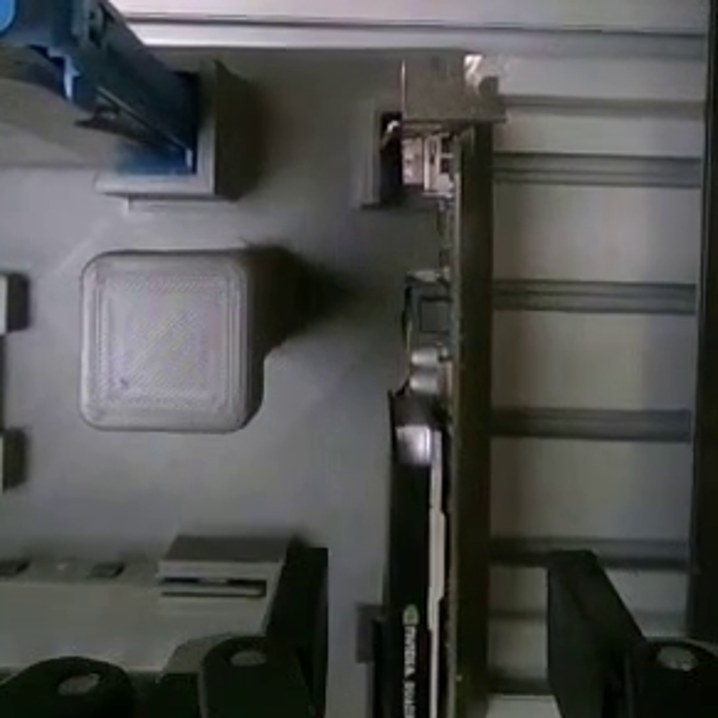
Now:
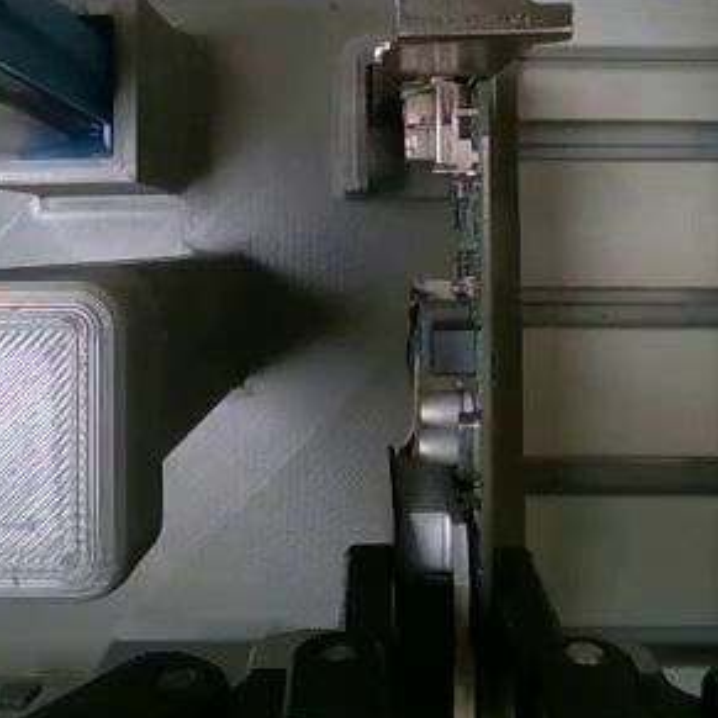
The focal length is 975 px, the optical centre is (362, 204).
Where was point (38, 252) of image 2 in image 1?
[128, 241]
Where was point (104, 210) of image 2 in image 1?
[179, 212]
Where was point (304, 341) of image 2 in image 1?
[327, 314]
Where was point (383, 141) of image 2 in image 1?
[387, 168]
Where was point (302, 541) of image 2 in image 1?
[321, 465]
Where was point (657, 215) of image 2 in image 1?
[597, 226]
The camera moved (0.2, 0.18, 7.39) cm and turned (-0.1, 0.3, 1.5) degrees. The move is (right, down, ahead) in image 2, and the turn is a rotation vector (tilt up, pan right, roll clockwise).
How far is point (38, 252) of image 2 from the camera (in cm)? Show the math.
Match in image 1: (128, 241)
Lens distortion: small
Corrected for the turn = (128, 241) rotated by (0.1, -0.3, -1.5) degrees = (124, 246)
Shift in x = 124 - 38 = 86 px
Pixels from centre = 124 - 362 = -238 px
Depth = (focal length * move right - pixels from centre * move ahead) / shift = (975 * 0.2 - (-238) * 7.39) / 86 = (195 - (-1758.82)) / 86 = 1953.82 / 86 = 22.7 cm
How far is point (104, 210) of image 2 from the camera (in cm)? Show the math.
Match in image 1: (179, 212)
Lens distortion: small
Corrected for the turn = (179, 212) rotated by (0.1, -0.3, -1.5) degrees = (174, 215)
Shift in x = 174 - 104 = 70 px
Pixels from centre = 174 - 362 = -188 px
Depth = (focal length * move right - pixels from centre * move ahead) / shift = (975 * 0.2 - (-188) * 7.39) / 70 = (195 - (-1389.32)) / 70 = 1584.32 / 70 = 22.6 cm
